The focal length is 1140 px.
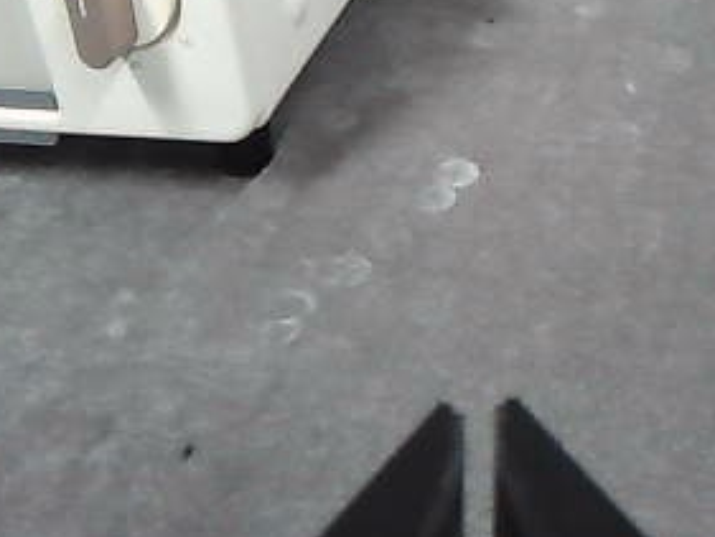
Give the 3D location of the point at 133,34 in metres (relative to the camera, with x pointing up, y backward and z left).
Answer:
(0.067, -0.329, 0.063)

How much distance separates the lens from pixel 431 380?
300 millimetres

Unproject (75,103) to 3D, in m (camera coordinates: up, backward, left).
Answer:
(0.051, -0.360, 0.086)

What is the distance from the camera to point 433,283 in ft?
1.08

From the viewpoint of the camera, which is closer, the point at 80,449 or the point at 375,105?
the point at 80,449

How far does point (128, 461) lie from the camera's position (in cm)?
29.2

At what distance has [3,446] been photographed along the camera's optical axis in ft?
0.99

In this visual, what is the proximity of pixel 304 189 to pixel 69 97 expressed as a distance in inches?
3.03

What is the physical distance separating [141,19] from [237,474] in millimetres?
131

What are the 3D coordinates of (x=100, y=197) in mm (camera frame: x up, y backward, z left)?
(24, -386, 84)

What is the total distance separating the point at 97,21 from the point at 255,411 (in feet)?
0.37

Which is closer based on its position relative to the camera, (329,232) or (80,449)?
(80,449)

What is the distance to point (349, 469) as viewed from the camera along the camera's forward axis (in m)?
0.28

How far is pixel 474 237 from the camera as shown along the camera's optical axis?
345mm

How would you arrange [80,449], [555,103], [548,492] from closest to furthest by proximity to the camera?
[548,492]
[80,449]
[555,103]

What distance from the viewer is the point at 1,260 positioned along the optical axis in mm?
364

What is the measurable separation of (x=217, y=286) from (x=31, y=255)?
63 millimetres

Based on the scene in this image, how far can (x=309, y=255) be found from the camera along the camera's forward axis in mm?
348

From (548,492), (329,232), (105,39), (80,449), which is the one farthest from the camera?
(329,232)

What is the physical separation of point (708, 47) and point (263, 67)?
17.6 centimetres

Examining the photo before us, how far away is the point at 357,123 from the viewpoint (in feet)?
1.33

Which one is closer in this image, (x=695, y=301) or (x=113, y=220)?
(x=695, y=301)

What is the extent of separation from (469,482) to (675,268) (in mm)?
95
